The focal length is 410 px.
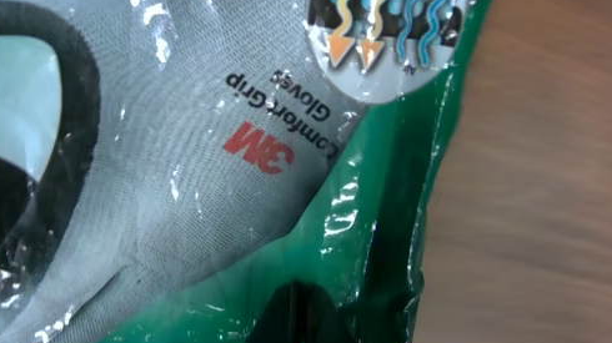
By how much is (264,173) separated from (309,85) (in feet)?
0.074

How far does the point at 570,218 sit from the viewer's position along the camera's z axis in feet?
0.380

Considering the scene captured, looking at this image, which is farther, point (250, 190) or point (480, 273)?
point (480, 273)

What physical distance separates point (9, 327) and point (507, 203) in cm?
12.6

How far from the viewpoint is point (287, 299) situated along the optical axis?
84 mm

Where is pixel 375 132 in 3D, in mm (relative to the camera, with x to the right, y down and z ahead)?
(17, -9, 97)

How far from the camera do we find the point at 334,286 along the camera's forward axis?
0.103 m

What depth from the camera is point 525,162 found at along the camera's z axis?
0.356ft

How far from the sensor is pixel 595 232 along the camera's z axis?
11.9 centimetres

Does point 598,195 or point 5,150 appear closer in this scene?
point 5,150

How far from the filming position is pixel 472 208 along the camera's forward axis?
0.357 feet

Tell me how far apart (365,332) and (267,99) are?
0.065 m

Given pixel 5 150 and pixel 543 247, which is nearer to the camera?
pixel 5 150

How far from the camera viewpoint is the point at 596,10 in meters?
0.101

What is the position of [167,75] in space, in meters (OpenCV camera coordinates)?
(-0.029, -0.021, 0.085)

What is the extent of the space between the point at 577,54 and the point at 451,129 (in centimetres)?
3.9

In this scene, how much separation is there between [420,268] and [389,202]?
0.021 m

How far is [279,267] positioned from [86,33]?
0.219ft

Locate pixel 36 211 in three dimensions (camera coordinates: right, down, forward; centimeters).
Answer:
(-5.8, 0.9, 8.6)

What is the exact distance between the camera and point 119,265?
0.305 ft

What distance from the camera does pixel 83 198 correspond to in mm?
88
